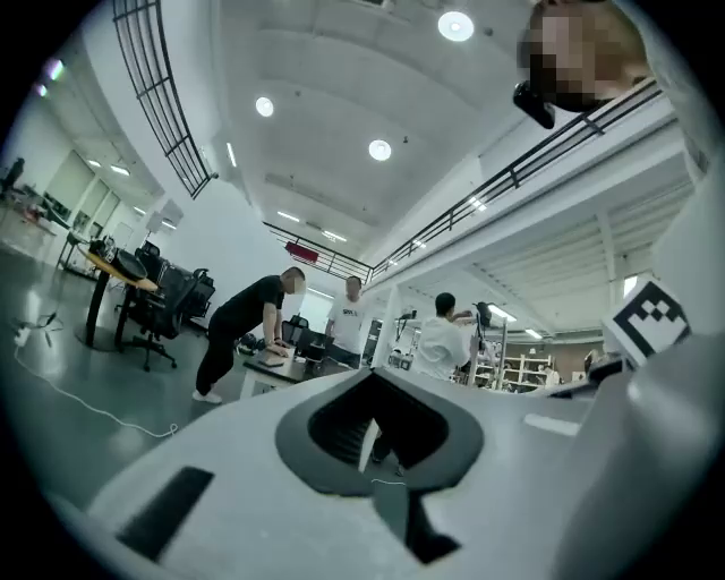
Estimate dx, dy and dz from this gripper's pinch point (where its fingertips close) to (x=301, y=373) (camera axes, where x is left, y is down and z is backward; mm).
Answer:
(364, 410, -726)

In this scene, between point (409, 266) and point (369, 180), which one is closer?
point (409, 266)

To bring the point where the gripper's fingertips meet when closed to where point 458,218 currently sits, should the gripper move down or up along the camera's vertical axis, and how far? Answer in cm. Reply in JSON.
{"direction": "up", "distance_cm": 133.6}

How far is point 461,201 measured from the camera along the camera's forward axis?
8.448 feet

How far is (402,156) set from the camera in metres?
3.830

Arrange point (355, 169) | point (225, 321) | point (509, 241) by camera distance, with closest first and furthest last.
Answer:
point (225, 321) < point (509, 241) < point (355, 169)

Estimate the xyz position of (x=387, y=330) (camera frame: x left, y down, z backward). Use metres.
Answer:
(-0.386, 0.817, -3.217)

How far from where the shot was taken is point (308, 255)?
5.367 metres

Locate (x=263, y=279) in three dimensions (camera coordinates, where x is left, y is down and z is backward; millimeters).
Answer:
(868, -71, -1296)

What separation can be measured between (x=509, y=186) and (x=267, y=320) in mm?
3096

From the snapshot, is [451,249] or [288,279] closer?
[288,279]

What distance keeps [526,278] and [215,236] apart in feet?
20.509

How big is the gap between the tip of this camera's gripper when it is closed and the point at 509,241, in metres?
2.171

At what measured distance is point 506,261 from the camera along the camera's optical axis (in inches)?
84.23

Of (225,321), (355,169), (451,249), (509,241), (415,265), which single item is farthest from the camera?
(355,169)

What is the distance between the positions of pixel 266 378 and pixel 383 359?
262.0 centimetres

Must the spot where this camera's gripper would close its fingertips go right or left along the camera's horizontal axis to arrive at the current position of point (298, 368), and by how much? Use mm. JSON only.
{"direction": "left", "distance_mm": 410}

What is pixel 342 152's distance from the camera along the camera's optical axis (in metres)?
4.076

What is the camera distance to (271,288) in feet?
4.156

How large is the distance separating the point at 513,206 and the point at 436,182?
3.155 meters

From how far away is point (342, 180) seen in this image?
5.002m

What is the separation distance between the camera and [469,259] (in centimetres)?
206.5

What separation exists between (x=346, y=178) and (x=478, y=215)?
14.820 ft

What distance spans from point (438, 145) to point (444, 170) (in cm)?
65.8

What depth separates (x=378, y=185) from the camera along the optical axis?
15.890 feet

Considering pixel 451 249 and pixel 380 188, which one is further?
pixel 380 188

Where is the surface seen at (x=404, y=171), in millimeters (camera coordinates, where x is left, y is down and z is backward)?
(-1035, -3250, -4201)
